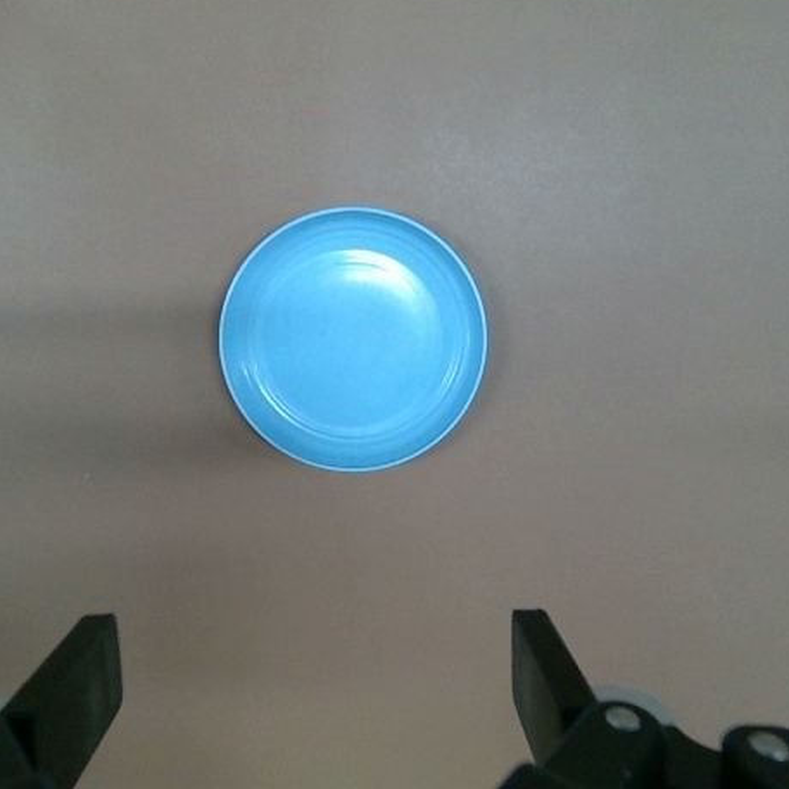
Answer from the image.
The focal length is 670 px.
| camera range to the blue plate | 0.511 metres |
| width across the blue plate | 0.199 metres |
